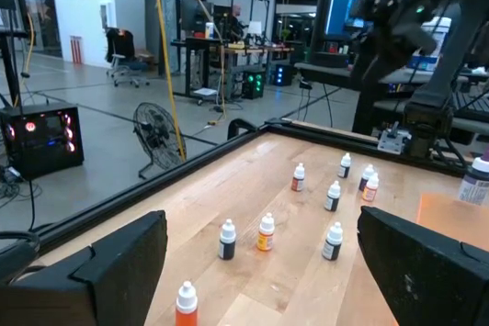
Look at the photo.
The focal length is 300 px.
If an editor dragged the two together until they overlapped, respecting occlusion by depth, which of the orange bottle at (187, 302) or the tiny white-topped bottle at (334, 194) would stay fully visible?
The orange bottle.
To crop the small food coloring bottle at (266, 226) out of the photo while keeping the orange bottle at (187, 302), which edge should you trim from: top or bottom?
Top.
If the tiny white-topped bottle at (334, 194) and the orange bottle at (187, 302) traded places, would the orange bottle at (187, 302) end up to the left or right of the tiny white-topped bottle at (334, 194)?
Right.
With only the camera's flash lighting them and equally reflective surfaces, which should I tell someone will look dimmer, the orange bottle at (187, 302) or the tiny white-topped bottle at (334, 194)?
The tiny white-topped bottle.
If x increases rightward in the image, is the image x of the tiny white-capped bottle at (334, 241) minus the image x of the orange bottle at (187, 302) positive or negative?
Positive.
